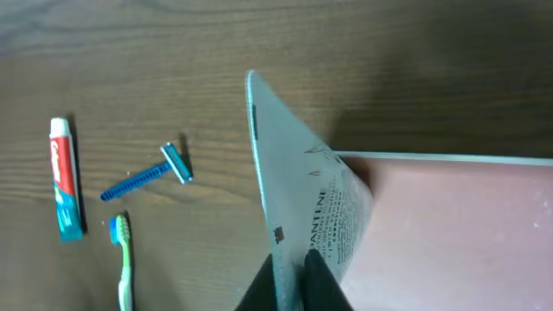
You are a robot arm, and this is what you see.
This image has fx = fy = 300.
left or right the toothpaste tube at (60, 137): left
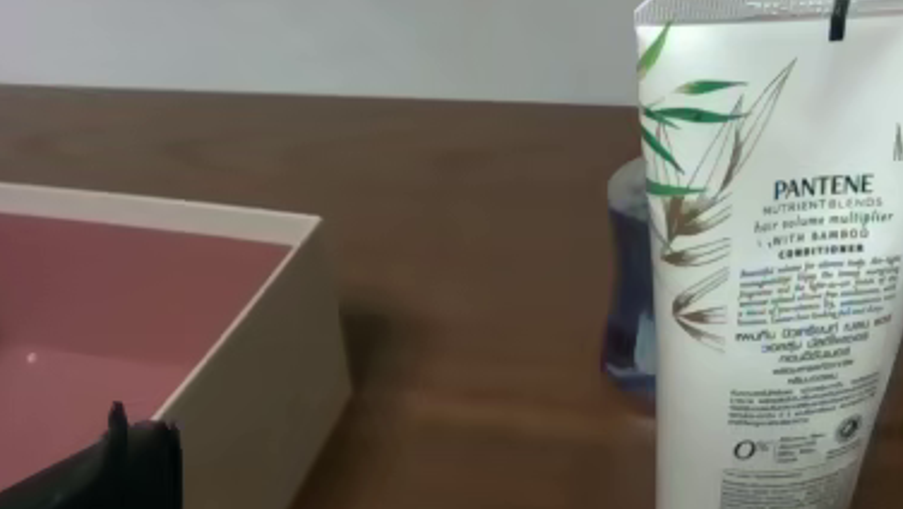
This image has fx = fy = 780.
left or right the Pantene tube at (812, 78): right
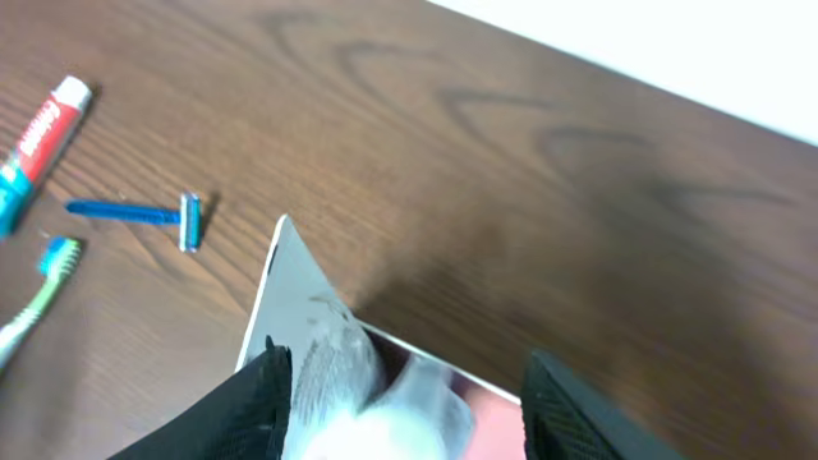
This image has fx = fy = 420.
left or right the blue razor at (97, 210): left
